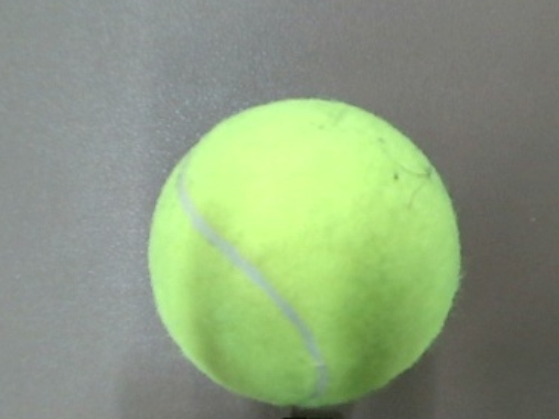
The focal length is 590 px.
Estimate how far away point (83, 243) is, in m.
0.15
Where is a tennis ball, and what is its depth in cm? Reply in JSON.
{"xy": [305, 238], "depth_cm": 10.5}
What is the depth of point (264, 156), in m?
0.11
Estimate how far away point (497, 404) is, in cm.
15.9
